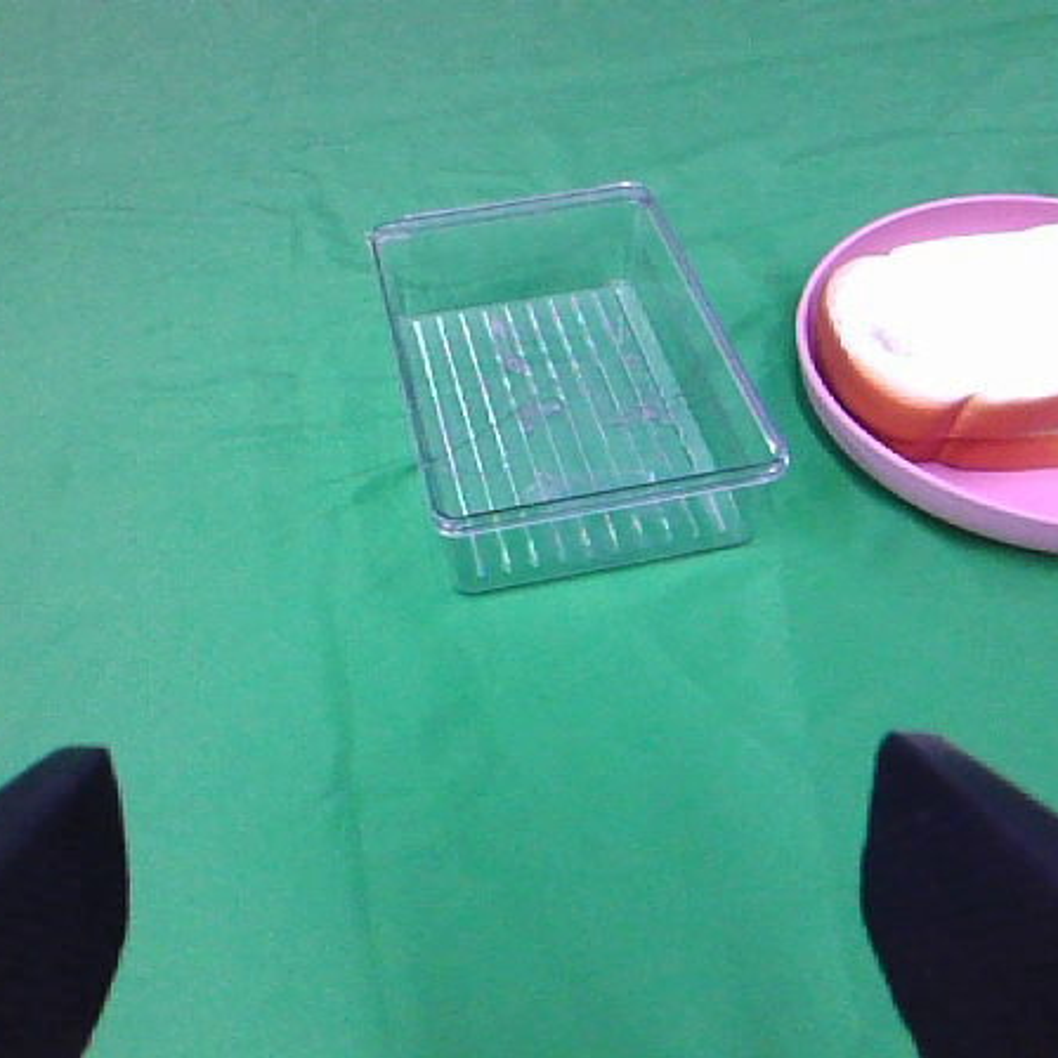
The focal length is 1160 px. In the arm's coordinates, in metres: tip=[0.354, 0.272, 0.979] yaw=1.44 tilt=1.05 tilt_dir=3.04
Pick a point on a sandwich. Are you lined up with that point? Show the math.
Sandwich: pixel (1023, 348)
Spot straight below the gripper: below the picture
Gap right in the picture ≈ 0.201 m
Gap up in the picture ≈ 0.284 m
Picture right, in the arm's axes = (cos(yaw), sin(yaw)) = (cos(1.44), sin(1.44)) = (0.130, 0.991)
Picture up, in the arm's axes = (-sin(yaw), cos(yaw)) = (-0.991, 0.130)
Move = gap right × picture right + gap up × picture up = 0.201 × (0.130, 0.991) + 0.284 × (-0.991, 0.130) = (-0.255, 0.236) m
Target = tip + move = (0.354, 0.272) + (-0.255, 0.236) = (0.099, 0.508) m
Distance to move = √((-0.255)² + 0.236²) = 0.347 m
Lined up (within 0.02 m)? 0.347 ≥ 0.02, so no
